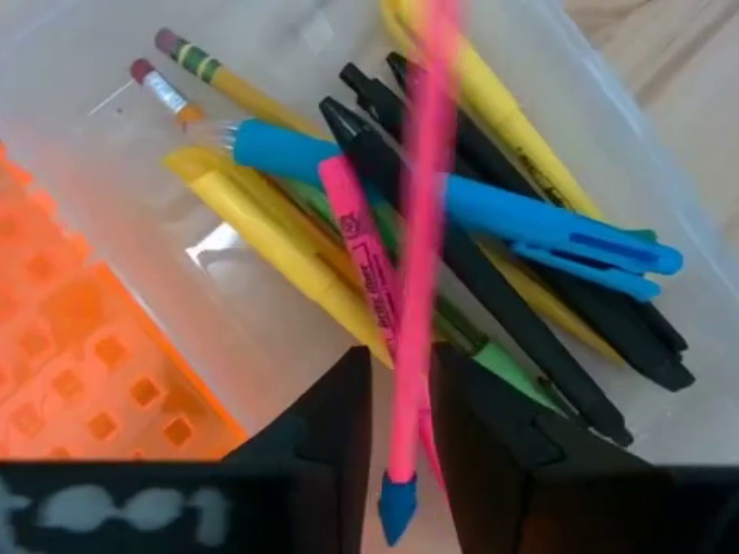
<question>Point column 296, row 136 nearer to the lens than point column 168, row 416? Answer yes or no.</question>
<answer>yes</answer>
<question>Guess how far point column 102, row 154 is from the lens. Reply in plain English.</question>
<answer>Seen from the camera, point column 102, row 154 lies at a depth of 15.4 centimeters.</answer>
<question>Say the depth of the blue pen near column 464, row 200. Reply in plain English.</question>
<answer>In camera coordinates, the blue pen near column 464, row 200 has a depth of 13.8 centimeters.</answer>
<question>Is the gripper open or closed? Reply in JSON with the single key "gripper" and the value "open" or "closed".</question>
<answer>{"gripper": "closed"}</answer>
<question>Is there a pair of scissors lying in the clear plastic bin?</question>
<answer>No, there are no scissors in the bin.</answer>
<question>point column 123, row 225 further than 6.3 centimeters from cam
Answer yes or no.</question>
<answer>yes</answer>
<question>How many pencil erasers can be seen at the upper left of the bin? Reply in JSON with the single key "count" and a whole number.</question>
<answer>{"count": 2}</answer>
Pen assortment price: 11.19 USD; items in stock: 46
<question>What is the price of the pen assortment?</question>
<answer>The pen assortment costs 11.19 USD.</answer>
